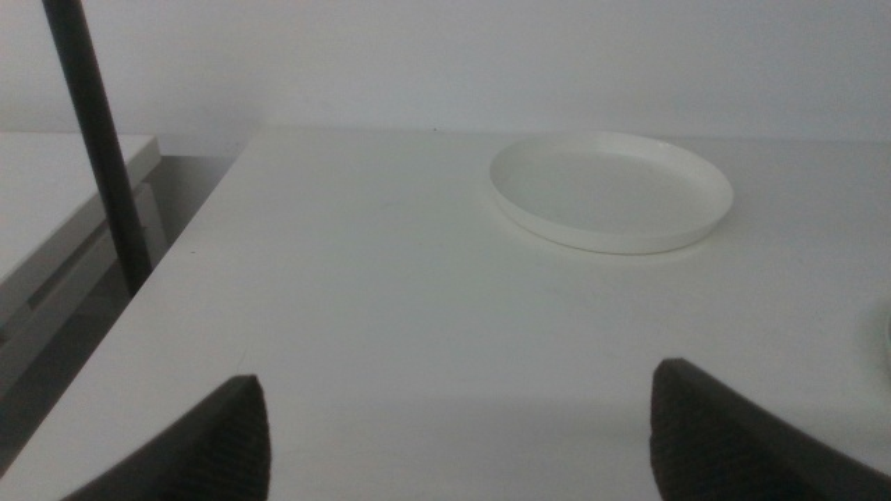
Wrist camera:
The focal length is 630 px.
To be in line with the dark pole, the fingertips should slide 0.22 m to the left.
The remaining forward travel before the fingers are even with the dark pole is 0.30 m.
